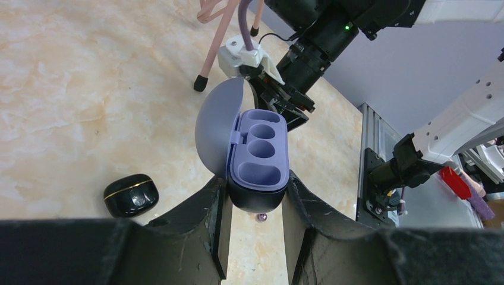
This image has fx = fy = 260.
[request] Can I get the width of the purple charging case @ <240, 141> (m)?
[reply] 0.060 m
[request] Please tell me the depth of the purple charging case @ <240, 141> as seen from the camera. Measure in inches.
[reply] 4.9 in
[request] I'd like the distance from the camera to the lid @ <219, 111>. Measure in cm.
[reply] 12.1 cm
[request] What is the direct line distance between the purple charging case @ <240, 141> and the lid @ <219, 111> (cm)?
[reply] 1.7 cm
